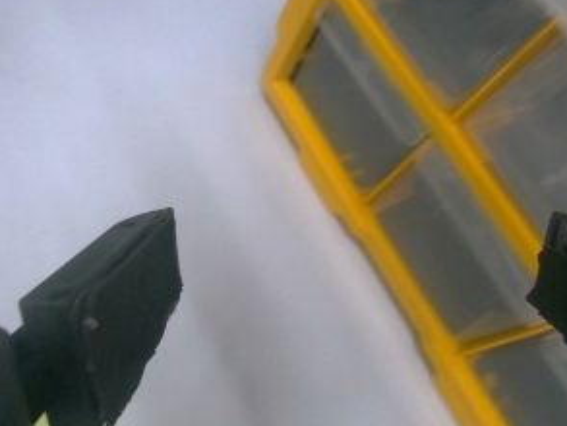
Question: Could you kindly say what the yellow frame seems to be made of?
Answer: It seems to be made of plastic.

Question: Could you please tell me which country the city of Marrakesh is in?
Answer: Marrakesh is in Morocco.

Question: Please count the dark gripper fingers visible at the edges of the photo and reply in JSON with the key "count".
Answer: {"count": 2}

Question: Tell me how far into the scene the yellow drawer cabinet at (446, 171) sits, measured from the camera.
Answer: 237 mm

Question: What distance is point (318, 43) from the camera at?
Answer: 295 mm

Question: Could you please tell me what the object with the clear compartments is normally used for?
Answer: It is normally used for storing and organising small items.

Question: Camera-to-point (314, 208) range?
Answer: 320 mm

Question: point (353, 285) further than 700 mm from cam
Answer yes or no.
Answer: No

